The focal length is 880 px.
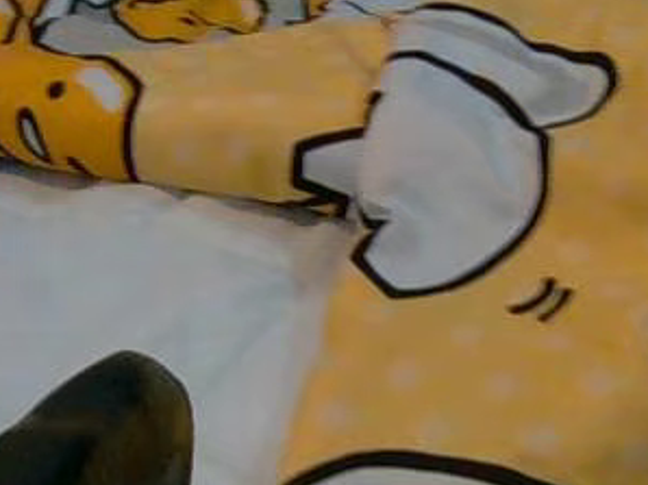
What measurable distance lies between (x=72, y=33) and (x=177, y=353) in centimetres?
29.7

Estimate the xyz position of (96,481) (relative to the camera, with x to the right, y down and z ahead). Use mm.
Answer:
(-19, 20, 75)

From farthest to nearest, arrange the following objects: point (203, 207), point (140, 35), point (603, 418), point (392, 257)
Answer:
point (140, 35) > point (203, 207) > point (392, 257) > point (603, 418)

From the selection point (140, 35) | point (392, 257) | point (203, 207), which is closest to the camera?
point (392, 257)

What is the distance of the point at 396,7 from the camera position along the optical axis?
0.59 m

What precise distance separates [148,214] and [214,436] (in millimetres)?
131

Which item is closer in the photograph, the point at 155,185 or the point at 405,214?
the point at 405,214

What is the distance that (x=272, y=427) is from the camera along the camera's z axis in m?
0.28

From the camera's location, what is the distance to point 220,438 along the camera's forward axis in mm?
278

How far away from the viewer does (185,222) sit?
1.227 ft

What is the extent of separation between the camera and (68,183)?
0.41 m

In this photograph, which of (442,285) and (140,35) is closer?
(442,285)

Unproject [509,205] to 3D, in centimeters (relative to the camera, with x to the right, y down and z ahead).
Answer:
(6.7, -1.3, 31.6)

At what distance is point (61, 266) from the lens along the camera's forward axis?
14.00 inches

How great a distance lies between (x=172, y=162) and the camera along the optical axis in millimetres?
388

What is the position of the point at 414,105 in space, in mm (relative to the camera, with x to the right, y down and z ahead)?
(35, -52, 344)

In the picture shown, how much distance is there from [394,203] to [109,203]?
0.14 metres

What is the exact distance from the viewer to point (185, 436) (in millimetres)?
105

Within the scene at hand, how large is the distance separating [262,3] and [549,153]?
1.077 ft

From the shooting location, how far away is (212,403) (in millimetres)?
290

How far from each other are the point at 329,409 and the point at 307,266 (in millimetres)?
88

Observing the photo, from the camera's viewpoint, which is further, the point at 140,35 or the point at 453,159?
the point at 140,35

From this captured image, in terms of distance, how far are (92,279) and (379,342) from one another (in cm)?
12.6
